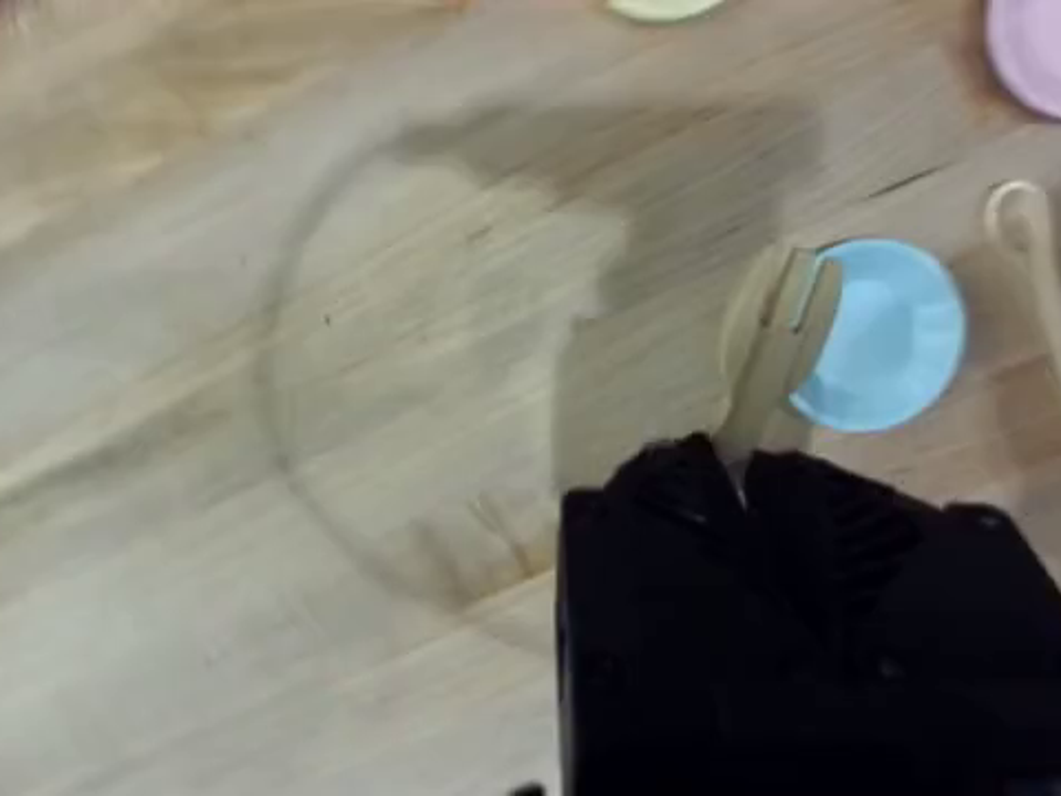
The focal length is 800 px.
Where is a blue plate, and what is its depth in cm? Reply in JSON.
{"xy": [891, 357], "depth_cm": 33.8}
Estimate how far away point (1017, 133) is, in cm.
32.4
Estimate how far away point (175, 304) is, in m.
0.35
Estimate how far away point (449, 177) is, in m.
0.33
